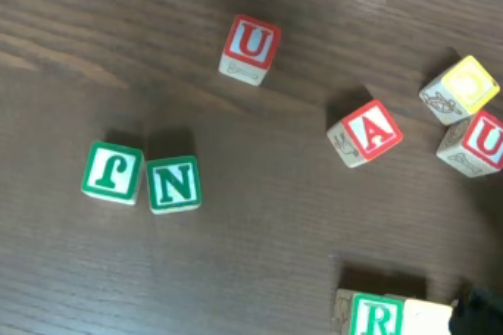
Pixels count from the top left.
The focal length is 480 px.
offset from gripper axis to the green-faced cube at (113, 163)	Left 5.6cm; down 5.6cm.
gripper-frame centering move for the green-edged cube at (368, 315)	Right 8.8cm; down 13.1cm.
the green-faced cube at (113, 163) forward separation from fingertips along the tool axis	17.0cm.
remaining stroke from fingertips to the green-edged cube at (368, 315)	12.9cm.
